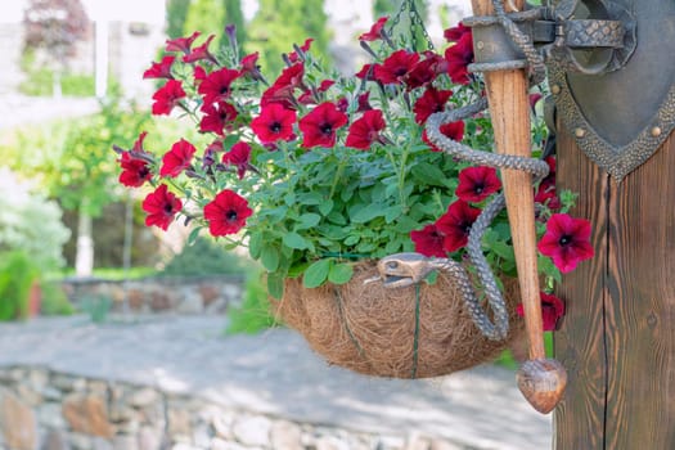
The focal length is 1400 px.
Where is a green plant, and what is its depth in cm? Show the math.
Pixel: (329, 161)
Opposite edges: (117, 149), (568, 196)
Span in the image = √((568 − 117)² + (196 − 149)²) = 453 px
Actual span ≈ 58.9 cm
Depth = focal length × actual span / span in the image = 1400 × 58.9 / 453 = 182.0 cm
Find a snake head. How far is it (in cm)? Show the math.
Pixel: (403, 269)
Opposite edges: (378, 273), (432, 265)
Span in the image = √((432 − 378)² + (273 − 265)²) = 55 px
Actual span ≈ 5.9 cm
Depth = focal length × actual span / span in the image = 1400 × 5.9 / 55 = 150.2 cm
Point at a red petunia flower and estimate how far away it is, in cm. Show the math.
Pixel: (566, 242)
Opposite edges: (562, 214), (570, 270)
Span in the image = √((570 − 562)² + (270 − 214)²) = 57 px
Actual span ≈ 6.3 cm
Depth = focal length × actual span / span in the image = 1400 × 6.3 / 57 = 154.7 cm
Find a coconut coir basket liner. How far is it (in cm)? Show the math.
Pixel: (394, 324)
Opposite edges: (273, 309), (517, 337)
Span in the image = √((517 − 273)² + (337 − 309)²) = 246 px
Actual span ≈ 31.0 cm
Depth = focal length × actual span / span in the image = 1400 × 31.0 / 246 = 176.4 cm
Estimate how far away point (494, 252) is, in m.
1.689
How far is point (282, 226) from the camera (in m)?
1.810
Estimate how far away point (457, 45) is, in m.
1.681
